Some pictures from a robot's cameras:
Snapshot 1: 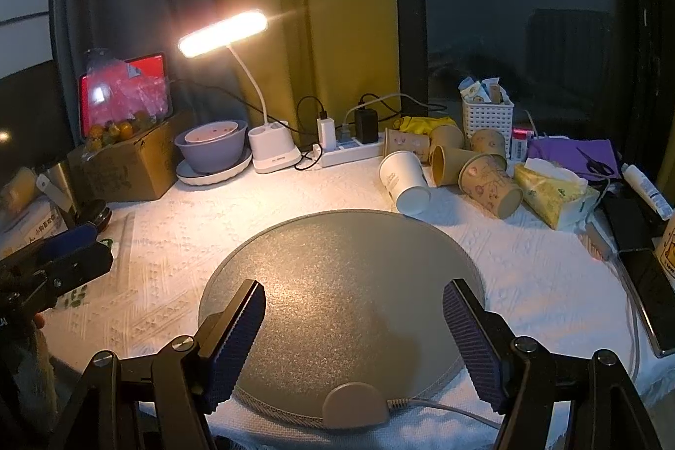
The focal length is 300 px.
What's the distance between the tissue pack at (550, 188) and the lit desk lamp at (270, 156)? 515 mm
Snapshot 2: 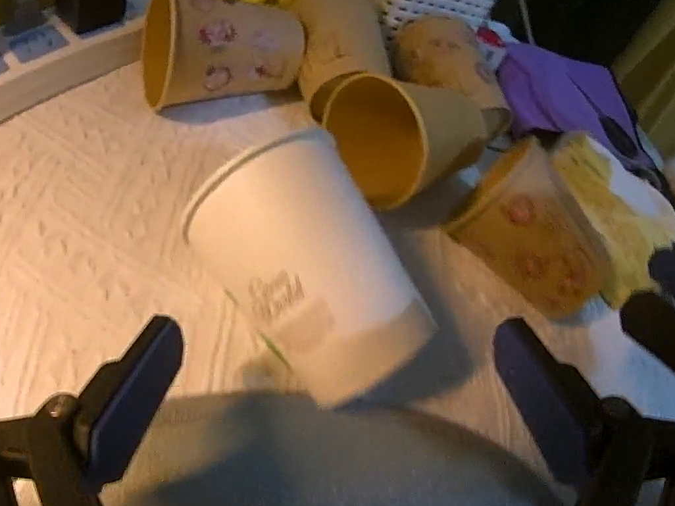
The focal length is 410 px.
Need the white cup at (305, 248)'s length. 84 mm
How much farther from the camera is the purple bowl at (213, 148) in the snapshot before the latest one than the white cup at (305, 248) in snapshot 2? 407 mm
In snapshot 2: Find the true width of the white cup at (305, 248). 55 mm
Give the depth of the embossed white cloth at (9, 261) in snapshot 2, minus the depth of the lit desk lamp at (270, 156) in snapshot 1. -472 mm
